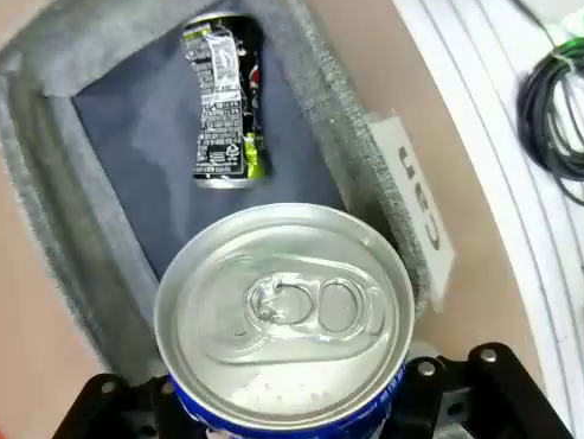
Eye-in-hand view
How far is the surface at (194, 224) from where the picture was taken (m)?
0.321 m
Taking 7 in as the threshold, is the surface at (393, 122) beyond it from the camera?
yep
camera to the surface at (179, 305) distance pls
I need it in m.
0.097 m
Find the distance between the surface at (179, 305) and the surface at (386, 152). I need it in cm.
16.1 cm
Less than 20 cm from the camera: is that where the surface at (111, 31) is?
nope
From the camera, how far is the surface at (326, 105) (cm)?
28.9 cm
